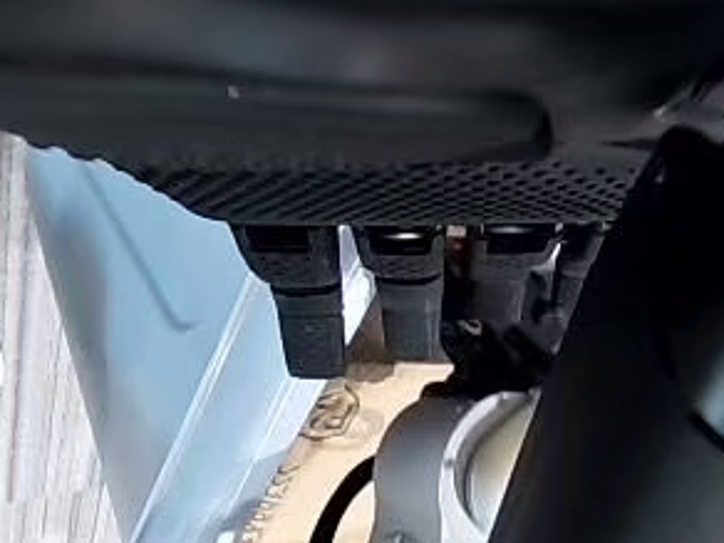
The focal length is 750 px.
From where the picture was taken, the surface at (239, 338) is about 21.5 centimetres away.
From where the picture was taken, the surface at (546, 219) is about 9.8 centimetres away.
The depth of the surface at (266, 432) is 22.0 centimetres.
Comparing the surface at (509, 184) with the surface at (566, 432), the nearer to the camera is the surface at (566, 432).
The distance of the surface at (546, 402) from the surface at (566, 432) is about 0.5 centimetres.
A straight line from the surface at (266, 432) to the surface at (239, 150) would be 16.4 centimetres long.
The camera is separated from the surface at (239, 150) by 6.8 centimetres.
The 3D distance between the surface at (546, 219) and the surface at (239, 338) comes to 13.4 centimetres.
